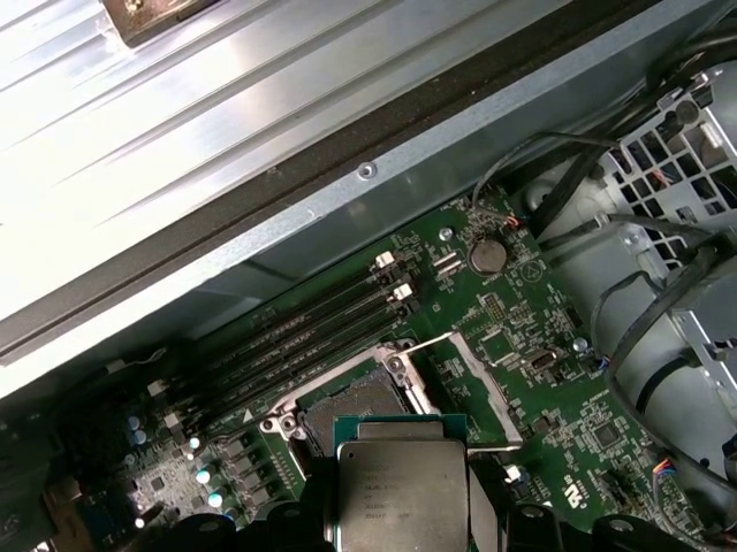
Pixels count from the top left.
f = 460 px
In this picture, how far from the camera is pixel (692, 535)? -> 25.3 centimeters
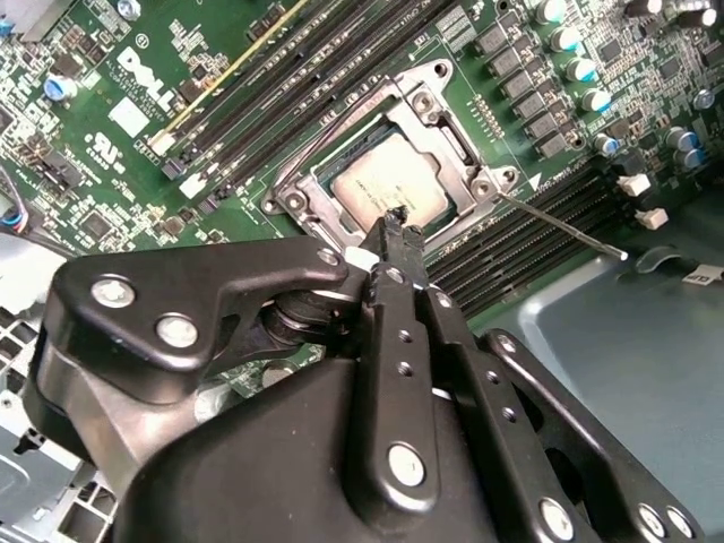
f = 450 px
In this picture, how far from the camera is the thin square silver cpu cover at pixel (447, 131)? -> 18.9 centimeters
